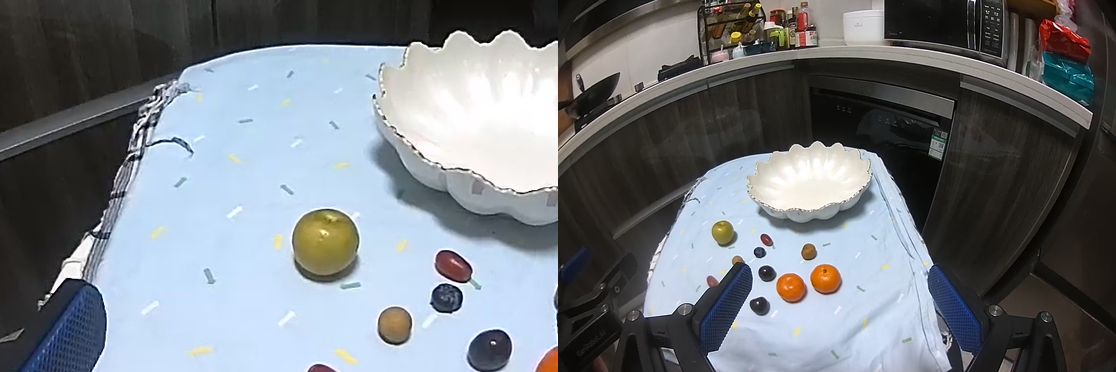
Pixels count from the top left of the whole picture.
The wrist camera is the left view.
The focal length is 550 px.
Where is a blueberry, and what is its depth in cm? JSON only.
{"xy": [446, 298], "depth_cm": 35.7}
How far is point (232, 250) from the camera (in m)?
0.41
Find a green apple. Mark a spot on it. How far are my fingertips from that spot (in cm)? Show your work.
Where the fingertips would meet: at (327, 270), depth ≈ 13.1 cm
Green apple: at (325, 241), depth ≈ 37.1 cm
Ahead = object depth − fingertip depth = 37.1 − 13.1 = 24.0 cm
Right of the fingertips ≈ -0.2 cm
Down from the fingertips ≈ 4.4 cm
Distance = √(ahead² + right² + down²) = √(24.0² + (-0.2)² + 4.4²) = 24.4 cm
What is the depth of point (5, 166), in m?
0.63
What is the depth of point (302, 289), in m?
0.38
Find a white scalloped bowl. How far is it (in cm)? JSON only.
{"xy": [522, 136], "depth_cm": 53.4}
